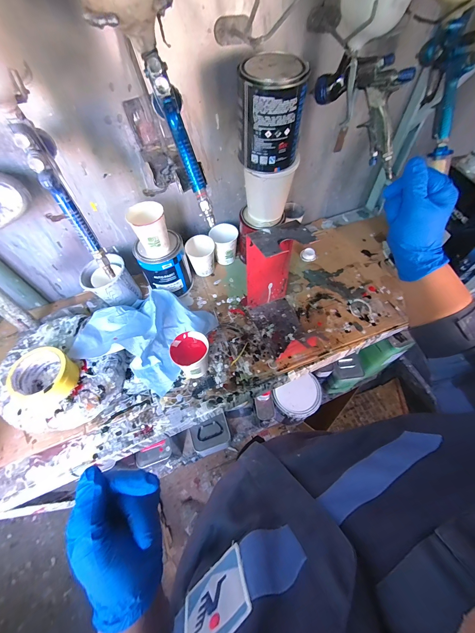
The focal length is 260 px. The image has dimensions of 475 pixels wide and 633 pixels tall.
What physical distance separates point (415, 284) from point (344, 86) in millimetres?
358

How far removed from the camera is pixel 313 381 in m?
0.874

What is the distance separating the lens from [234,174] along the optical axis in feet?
1.948

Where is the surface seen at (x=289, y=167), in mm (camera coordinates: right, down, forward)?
(97, -279, 489)

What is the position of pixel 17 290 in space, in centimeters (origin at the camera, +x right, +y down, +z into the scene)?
(-50.5, -6.1, 60.0)

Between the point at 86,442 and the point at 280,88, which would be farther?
the point at 86,442

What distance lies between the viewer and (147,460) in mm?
812

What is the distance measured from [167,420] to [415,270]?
19.27 inches

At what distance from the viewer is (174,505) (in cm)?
115.5

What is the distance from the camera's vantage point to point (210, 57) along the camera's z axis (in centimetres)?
41.7

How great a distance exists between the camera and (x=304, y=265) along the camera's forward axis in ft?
2.321

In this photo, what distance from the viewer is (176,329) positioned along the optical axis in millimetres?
592

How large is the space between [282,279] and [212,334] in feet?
0.664

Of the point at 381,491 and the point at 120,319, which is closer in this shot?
the point at 381,491

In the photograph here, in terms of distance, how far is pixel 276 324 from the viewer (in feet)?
1.995

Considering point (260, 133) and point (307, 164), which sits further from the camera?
point (307, 164)

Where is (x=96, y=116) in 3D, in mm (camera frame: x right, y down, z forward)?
(-225, -318, 416)

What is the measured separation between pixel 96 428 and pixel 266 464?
1.168 ft

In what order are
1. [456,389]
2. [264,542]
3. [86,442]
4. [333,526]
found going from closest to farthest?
[333,526]
[264,542]
[456,389]
[86,442]

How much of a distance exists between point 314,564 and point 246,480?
0.126 meters

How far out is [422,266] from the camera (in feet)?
1.114

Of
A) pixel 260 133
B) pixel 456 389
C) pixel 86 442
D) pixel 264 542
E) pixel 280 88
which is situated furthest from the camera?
pixel 86 442

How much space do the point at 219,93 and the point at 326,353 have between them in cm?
53.9
